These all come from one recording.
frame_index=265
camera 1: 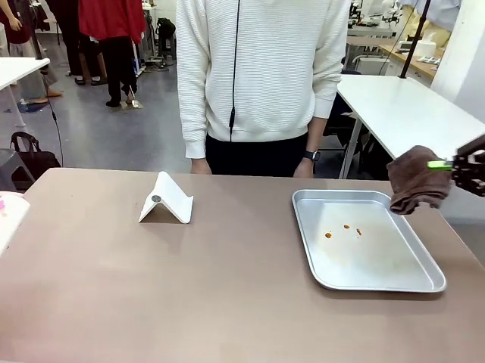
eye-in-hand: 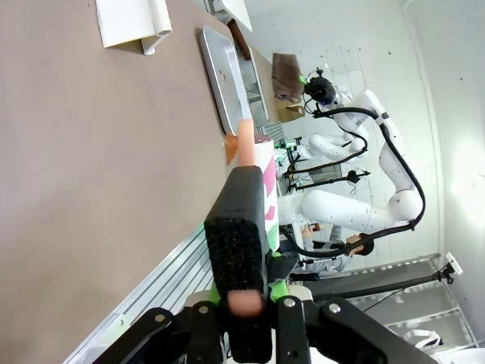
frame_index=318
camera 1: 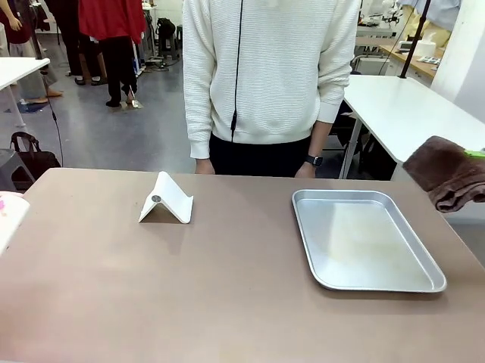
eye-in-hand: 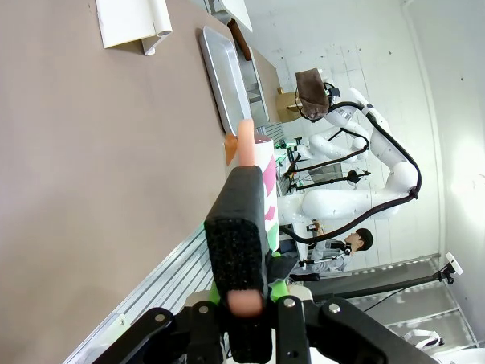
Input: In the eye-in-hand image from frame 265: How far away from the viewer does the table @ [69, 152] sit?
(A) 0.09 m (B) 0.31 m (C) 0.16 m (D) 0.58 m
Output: B
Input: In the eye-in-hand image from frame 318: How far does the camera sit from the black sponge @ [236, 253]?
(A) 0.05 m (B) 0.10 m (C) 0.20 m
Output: B
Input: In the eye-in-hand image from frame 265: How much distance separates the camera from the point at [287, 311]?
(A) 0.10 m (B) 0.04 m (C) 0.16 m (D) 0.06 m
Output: A
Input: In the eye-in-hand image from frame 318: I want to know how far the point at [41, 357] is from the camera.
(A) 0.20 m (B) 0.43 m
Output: A
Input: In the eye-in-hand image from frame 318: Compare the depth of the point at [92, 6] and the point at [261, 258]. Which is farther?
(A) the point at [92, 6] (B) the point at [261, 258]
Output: A
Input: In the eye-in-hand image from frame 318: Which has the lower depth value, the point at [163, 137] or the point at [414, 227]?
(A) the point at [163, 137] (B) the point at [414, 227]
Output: A
